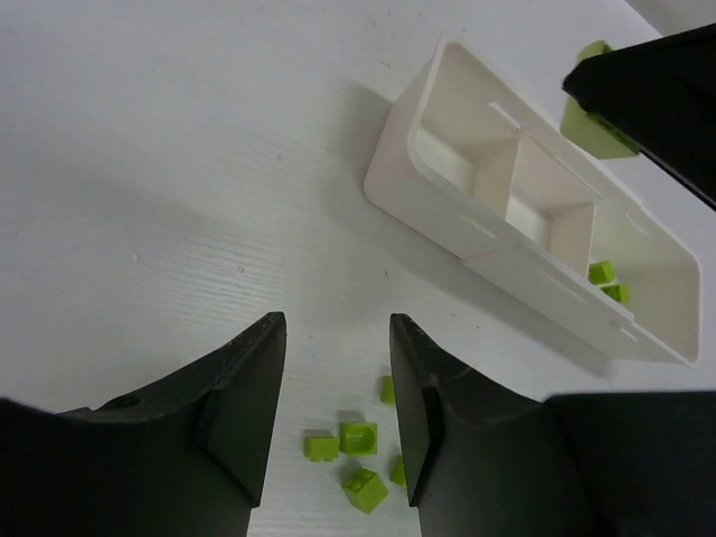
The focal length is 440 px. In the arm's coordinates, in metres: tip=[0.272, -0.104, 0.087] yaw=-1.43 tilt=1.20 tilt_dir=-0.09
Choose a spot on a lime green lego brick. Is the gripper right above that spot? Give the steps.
Lime green lego brick: pixel (321, 448)
Where the gripper would land: (264, 343)
Offset right in the picture ≈ 0.031 m
Offset up in the picture ≈ -0.052 m
Picture right, in the arm's axes = (cos(yaw), sin(yaw)) = (cos(-1.43), sin(-1.43)) = (0.140, -0.990)
Picture up, in the arm's axes = (-sin(yaw), cos(yaw)) = (0.990, 0.140)
Move = offset right × picture right + offset up × picture up = 0.031 × (0.140, -0.990) + (-0.052) × (0.990, 0.140) = (-0.047, -0.038) m
Goal = tip + move = (0.272, -0.104) + (-0.047, -0.038) = (0.225, -0.142) m
Length of the move = √((-0.047)² + (-0.038)²) = 0.060 m
Lined up (within 0.02 m)? 0.060 ≥ 0.02, so no
